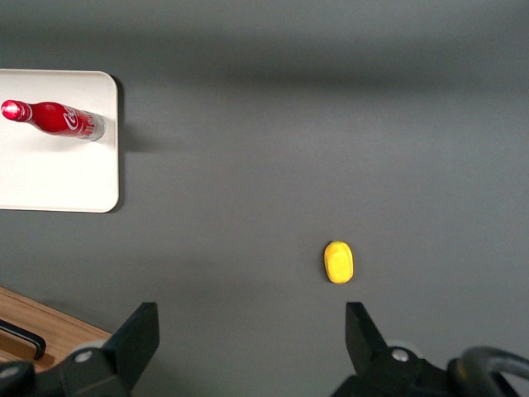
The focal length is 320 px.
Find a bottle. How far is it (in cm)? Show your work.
Position in the image: (55, 119)
Edges: (48, 133), (57, 103)
Apparent size = sqrt((57 - 48)^2 + (133 - 103)^2) = 31 px
Real size: about 4.8 cm
Depth = focal length * real size / apparent size = 320 * 4.8 / 31 = 49.5 cm
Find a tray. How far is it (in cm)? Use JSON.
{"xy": [50, 173], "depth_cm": 61.7}
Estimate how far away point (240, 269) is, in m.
0.627
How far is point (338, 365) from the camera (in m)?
0.642
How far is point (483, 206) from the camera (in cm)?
60.4
